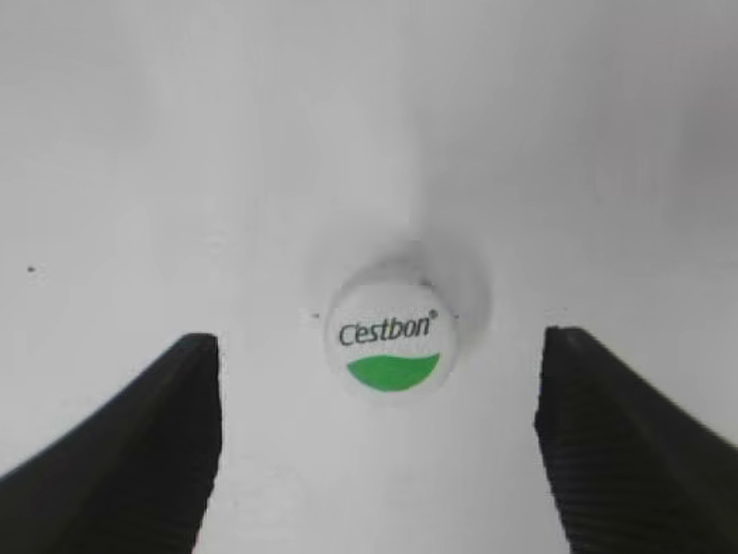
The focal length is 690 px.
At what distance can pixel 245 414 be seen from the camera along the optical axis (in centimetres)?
17.1

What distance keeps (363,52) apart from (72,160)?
2.73 inches

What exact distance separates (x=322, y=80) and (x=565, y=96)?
0.052 m

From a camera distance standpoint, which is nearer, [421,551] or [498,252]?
[498,252]

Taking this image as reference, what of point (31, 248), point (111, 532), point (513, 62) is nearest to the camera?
point (111, 532)

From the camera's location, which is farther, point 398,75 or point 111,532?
point 398,75

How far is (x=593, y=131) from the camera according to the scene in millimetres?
145

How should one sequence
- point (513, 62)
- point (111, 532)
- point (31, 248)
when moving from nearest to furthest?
point (111, 532) → point (513, 62) → point (31, 248)

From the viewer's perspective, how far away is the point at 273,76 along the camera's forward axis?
0.481 ft

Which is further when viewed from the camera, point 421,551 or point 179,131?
point 421,551

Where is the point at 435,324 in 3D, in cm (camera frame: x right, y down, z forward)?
(1.5, 1.1, 15.5)

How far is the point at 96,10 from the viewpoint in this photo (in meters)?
0.145

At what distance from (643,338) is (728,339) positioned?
0.019m

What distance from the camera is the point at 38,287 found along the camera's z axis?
165mm

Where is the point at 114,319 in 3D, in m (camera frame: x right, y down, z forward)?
(-0.060, 0.010, 0.166)

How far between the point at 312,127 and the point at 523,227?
5.2 cm

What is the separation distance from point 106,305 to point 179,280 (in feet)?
0.062

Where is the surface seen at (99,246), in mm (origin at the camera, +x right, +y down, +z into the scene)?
(-62, -7, 161)

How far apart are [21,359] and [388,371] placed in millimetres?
88

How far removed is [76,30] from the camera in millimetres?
147

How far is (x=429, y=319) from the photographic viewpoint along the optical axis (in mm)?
154

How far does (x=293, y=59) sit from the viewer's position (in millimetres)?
145

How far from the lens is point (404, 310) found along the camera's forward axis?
0.154 m
